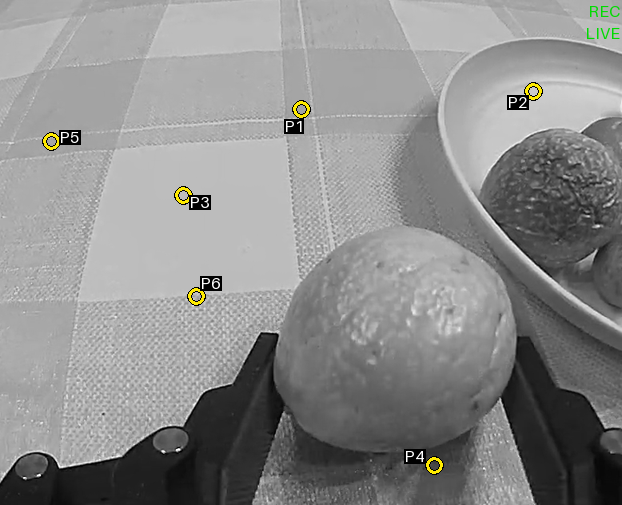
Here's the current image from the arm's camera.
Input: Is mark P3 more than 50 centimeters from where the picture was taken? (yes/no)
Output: no
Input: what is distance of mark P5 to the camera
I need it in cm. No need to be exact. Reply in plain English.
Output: About 24 centimeters.
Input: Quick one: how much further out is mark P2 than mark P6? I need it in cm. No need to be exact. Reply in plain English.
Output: I'd say 8 centimeters.
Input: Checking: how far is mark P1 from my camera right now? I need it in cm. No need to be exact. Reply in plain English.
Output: That's 26 centimeters.
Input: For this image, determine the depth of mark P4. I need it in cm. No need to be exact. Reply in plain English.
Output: I'd estimate 15 centimeters.
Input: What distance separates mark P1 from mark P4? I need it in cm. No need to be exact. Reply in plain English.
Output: About 19 centimeters, straight-line.
